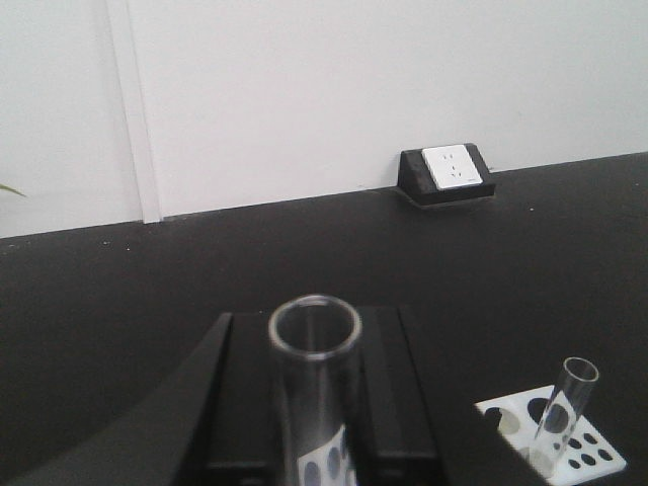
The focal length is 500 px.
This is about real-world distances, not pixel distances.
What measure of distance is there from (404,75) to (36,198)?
585 millimetres

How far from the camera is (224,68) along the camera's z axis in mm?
716

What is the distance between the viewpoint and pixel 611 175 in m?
0.965

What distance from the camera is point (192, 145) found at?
2.468 feet

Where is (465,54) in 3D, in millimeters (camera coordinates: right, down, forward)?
(253, -277, 833)

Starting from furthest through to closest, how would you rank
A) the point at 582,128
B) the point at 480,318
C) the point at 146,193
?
the point at 582,128
the point at 146,193
the point at 480,318

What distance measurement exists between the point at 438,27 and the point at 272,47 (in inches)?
10.72

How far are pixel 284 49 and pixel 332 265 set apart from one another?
324mm

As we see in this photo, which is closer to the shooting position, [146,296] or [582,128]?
[146,296]

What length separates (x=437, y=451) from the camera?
0.073 meters

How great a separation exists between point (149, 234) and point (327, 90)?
34.9cm

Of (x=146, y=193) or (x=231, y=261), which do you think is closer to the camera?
(x=231, y=261)

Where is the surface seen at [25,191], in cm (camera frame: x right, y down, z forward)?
(-40.0, -4.1, 70.4)

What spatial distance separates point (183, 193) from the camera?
782 millimetres

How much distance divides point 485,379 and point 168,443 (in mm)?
493

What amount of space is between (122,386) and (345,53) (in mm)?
552

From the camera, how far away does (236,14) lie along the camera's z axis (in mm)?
689

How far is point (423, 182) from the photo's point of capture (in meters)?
0.845

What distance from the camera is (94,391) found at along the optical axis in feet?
1.586

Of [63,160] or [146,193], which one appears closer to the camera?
[63,160]

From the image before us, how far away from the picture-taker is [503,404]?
0.365 meters

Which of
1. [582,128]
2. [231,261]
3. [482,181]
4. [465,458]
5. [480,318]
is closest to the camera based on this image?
[465,458]

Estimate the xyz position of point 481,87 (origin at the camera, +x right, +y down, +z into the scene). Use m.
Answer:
(0.293, -0.232, 0.874)
